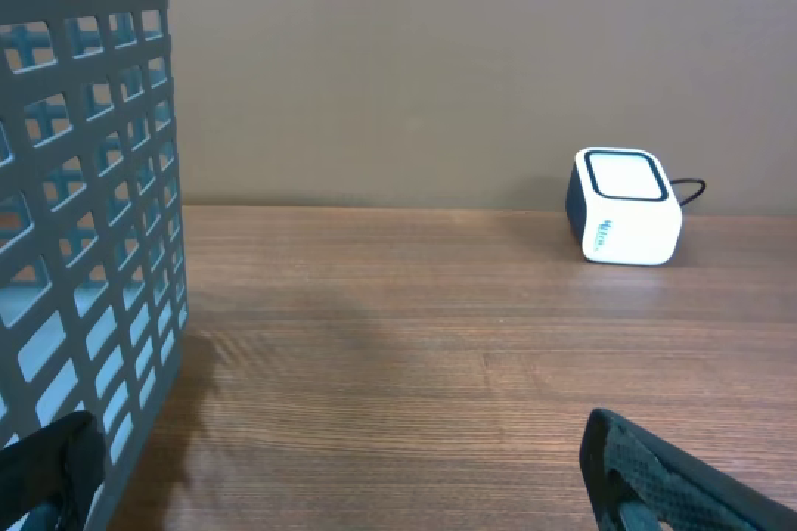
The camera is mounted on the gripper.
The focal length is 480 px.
From the fingertips, the distance to the basket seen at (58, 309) comes to 126 mm.
